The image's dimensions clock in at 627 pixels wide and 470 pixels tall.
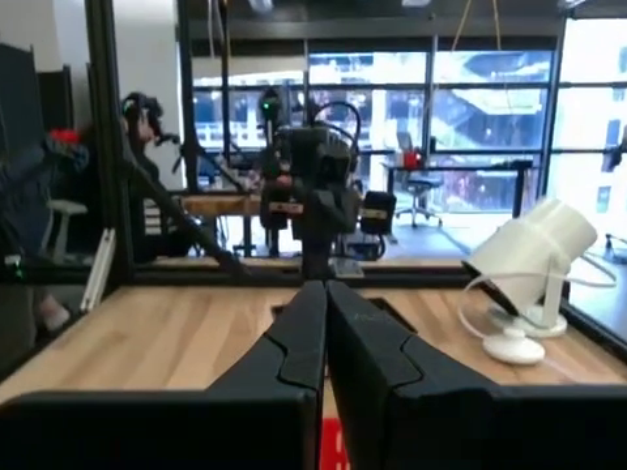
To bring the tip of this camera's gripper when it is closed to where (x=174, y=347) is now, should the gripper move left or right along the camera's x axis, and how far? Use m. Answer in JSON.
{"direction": "left", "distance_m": 0.187}

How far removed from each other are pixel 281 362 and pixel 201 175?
7.239 feet

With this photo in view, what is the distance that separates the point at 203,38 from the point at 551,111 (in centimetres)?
331.4

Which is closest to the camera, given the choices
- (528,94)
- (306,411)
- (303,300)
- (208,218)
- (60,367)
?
(306,411)

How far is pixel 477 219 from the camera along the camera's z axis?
428.4cm

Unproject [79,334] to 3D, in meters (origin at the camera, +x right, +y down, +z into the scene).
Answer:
(-0.329, 0.140, 0.578)

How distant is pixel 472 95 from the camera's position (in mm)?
4168

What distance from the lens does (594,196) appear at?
4.144 meters

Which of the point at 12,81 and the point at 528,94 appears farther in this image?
the point at 528,94

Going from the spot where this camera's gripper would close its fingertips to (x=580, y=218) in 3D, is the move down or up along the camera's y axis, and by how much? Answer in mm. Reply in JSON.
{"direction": "up", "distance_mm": 39}

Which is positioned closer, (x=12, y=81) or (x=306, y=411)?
(x=306, y=411)

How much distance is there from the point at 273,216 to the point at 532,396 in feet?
1.749

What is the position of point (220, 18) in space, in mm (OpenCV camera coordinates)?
(-838, -1934, 3732)

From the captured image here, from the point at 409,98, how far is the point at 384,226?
3.902 m

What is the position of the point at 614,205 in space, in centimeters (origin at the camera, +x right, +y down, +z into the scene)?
(263.8, -25.9, 385.1)

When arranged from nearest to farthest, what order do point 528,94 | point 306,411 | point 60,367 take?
point 306,411 → point 60,367 → point 528,94

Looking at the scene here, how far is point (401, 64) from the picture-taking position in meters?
4.126

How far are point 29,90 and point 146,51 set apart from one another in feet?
3.270

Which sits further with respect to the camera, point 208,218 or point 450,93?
point 450,93

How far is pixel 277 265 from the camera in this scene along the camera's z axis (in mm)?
830

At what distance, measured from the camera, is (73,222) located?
6.524ft

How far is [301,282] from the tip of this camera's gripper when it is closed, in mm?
658

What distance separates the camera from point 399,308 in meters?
0.681

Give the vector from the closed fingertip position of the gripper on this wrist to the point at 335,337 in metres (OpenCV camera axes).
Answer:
(0.000, 0.004, -0.018)

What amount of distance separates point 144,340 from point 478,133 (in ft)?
13.948

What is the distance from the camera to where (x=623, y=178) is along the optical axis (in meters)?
3.769

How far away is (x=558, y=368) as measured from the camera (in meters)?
0.515
